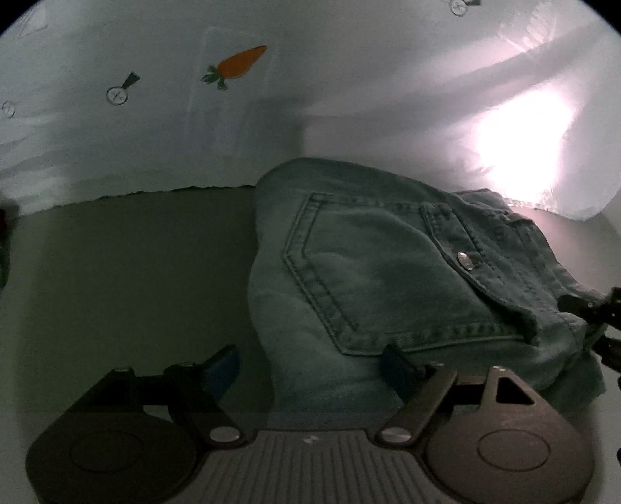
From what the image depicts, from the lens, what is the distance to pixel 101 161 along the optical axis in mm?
291

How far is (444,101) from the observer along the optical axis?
292 millimetres

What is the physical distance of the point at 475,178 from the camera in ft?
1.27

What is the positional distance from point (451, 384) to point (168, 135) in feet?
1.21

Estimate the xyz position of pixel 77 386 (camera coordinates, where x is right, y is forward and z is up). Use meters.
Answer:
(-0.157, 0.137, -0.070)

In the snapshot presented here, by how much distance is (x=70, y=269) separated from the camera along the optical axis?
189 millimetres

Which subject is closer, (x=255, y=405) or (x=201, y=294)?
(x=255, y=405)

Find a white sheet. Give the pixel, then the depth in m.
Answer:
(349,78), 0.267 m

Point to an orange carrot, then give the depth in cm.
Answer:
(241, 64), 23.5 cm

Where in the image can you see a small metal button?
(465, 260)

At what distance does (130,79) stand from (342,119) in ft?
0.84

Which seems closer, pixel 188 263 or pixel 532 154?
pixel 188 263

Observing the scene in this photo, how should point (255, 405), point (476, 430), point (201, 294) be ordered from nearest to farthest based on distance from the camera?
point (476, 430) < point (255, 405) < point (201, 294)

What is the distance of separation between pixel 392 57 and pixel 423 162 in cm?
16.3

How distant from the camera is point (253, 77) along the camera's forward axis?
0.25 meters

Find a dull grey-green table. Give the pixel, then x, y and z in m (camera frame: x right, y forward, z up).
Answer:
[128, 279], at (-0.150, 0.202, 0.002)

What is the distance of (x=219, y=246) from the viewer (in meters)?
0.24

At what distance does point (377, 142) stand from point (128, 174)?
13.36 inches

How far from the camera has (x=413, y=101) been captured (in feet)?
0.96

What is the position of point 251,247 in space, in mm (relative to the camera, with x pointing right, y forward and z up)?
(-54, 248, 30)

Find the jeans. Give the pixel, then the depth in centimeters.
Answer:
(388,279), 17.0 centimeters

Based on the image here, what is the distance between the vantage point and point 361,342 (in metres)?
0.14
